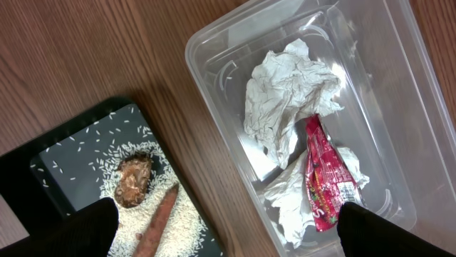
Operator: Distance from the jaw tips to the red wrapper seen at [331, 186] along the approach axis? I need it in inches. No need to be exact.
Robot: 6
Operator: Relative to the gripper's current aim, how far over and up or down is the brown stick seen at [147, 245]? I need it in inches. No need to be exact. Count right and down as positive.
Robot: (-4, +7)
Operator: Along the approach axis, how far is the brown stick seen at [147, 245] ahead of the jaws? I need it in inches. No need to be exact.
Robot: 5
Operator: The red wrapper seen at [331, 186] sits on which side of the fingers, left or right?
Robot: right
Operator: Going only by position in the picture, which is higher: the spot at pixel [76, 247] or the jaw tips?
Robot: the jaw tips
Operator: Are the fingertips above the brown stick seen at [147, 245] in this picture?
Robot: yes
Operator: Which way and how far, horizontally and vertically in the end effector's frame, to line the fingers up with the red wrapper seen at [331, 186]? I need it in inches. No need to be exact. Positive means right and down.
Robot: (+5, +4)
